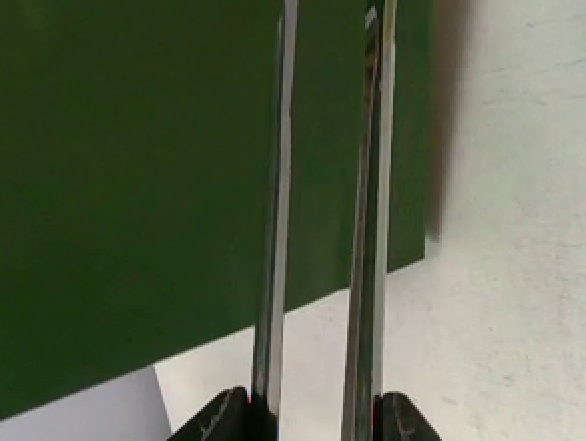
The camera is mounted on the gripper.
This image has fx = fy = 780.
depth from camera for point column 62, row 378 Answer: Point column 62, row 378 has a depth from the camera of 35.3 cm.
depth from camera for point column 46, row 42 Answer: Point column 46, row 42 has a depth from the camera of 28.6 cm.
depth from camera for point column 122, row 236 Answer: Point column 122, row 236 has a depth from the camera of 33.2 cm.
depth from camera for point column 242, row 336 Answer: Point column 242, row 336 has a depth from the camera of 70.7 cm.
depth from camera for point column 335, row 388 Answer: Point column 335, row 388 has a depth from the camera of 58.5 cm.
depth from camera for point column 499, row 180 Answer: Point column 499, row 180 has a depth from the camera of 39.0 cm.
